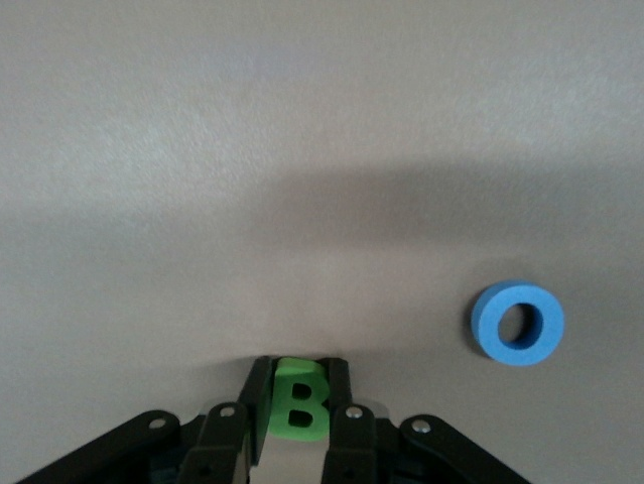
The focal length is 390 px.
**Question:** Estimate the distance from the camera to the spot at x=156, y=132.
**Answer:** 145 mm

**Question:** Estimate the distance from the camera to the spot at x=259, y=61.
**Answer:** 140 mm

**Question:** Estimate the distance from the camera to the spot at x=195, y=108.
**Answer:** 144 mm

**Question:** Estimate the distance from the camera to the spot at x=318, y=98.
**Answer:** 142 mm

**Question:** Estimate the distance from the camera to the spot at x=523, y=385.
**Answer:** 159 mm

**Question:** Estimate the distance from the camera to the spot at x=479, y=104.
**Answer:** 141 mm

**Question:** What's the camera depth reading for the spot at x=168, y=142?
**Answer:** 146 mm

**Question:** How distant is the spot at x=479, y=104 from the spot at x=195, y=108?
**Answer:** 104 mm

